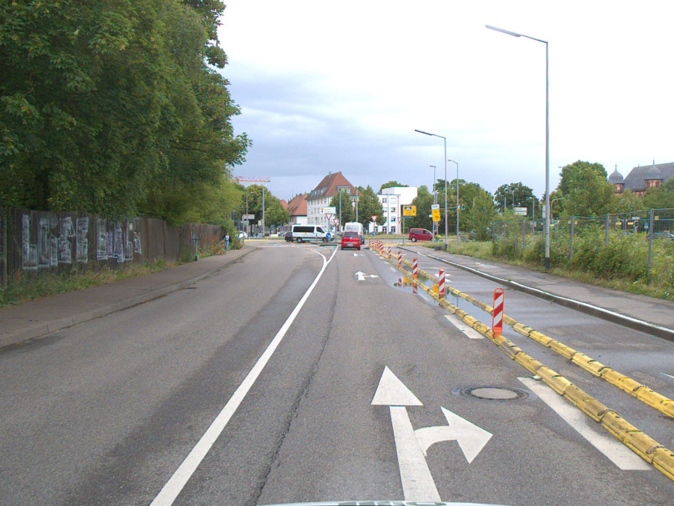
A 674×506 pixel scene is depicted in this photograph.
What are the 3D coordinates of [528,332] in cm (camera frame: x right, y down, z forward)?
(291, 115, 1023)

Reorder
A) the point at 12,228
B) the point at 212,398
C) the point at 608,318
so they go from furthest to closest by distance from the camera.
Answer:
the point at 12,228 → the point at 608,318 → the point at 212,398

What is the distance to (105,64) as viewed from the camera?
12898 millimetres

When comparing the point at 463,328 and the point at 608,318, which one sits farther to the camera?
the point at 608,318

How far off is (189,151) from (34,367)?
19.8 metres

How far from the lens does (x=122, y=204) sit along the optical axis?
71.8 ft

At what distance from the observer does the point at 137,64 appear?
12168 mm

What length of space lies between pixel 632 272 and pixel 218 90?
14.8 metres

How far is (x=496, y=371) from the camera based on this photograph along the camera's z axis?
732 cm

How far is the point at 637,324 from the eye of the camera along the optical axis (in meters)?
11.5

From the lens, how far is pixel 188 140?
2579cm

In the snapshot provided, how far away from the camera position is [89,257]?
67.2 feet

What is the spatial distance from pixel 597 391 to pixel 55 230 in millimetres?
15520

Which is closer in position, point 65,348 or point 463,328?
point 65,348

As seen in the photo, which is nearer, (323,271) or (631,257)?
(631,257)

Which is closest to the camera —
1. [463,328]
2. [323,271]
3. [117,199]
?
[463,328]

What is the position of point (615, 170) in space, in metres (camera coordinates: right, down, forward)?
(16.73, -4.72, 40.40)

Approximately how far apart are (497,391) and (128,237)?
19843 millimetres

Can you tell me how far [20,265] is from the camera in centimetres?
1489

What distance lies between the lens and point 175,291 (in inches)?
678

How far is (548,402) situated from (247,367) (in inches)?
131

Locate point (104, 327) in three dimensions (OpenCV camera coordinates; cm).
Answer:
(-366, 112, 1081)

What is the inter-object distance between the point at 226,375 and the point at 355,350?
6.45ft
